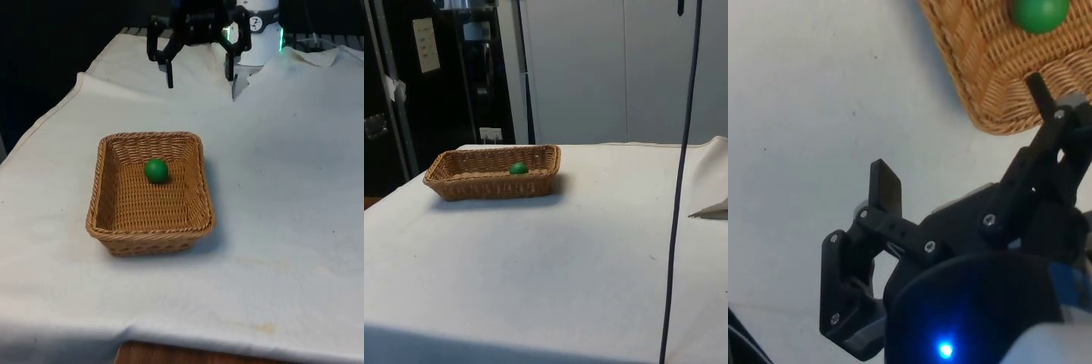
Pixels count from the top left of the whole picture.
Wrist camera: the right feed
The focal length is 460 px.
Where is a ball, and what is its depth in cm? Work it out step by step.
Location: (1041, 13)
Endpoints: (1010, 17), (1066, 17)
Apparent size = 1066 - 1010 = 56 px
True size ~ 4.6 cm
Distance from the camera = focal length * true size / apparent size = 460 * 4.6 / 56 = 37.8 cm
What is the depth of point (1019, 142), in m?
0.509
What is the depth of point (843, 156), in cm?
52.4
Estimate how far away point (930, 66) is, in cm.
45.2
